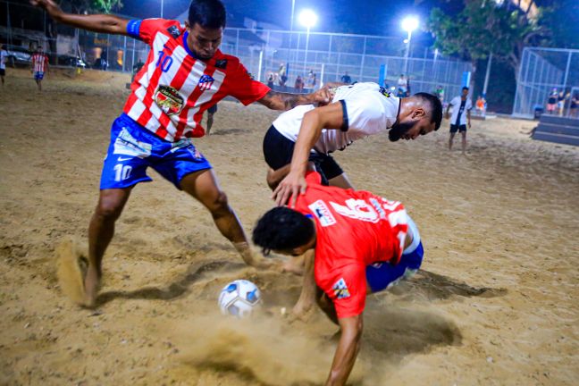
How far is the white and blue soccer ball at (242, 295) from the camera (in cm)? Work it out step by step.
Endpoints: (218, 297), (261, 297)
Real size ≈ 30.7 cm
Size in the image = 261 − 218 = 43 px
Focal length ≈ 480 px
Distance from the camera = focal length × real size ÷ size in the image = 480 × 30.7 ÷ 43 = 342.7 cm
